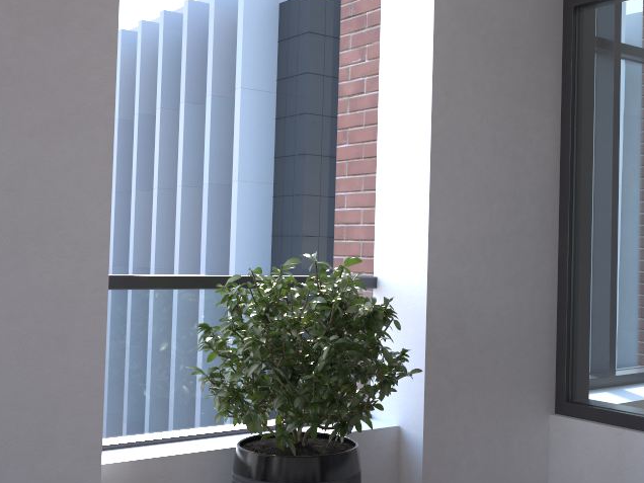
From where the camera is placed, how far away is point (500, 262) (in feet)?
12.5

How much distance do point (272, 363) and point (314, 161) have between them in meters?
61.6

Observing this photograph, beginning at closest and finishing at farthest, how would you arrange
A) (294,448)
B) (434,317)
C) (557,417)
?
(294,448) < (434,317) < (557,417)

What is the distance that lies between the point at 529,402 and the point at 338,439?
1.07 metres

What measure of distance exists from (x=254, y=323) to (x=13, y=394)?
0.72m

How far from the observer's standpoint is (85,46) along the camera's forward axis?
9.14 feet

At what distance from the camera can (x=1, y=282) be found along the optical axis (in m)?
2.66

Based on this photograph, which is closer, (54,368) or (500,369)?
(54,368)

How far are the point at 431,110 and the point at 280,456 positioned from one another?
4.90 feet

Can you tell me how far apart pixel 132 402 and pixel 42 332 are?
0.62 meters

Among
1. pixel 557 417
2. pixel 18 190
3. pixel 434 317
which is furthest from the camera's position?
pixel 557 417

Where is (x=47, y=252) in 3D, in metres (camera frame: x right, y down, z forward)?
(-0.81, 0.03, 2.73)

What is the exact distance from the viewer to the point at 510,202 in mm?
3836

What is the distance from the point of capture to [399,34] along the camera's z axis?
3.76 metres

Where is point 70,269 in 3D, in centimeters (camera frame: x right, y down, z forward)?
(-75, 8, 277)

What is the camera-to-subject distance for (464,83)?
3.67 metres

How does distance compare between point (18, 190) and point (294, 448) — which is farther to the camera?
point (294, 448)

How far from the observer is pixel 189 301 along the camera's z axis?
3.37 meters

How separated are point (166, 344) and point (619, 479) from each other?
1.93m

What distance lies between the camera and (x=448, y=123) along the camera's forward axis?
3.62m

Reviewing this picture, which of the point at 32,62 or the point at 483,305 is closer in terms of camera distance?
the point at 32,62

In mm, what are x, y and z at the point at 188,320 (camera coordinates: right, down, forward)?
(-486, 290, 3367)

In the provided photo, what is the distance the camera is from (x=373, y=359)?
284 centimetres
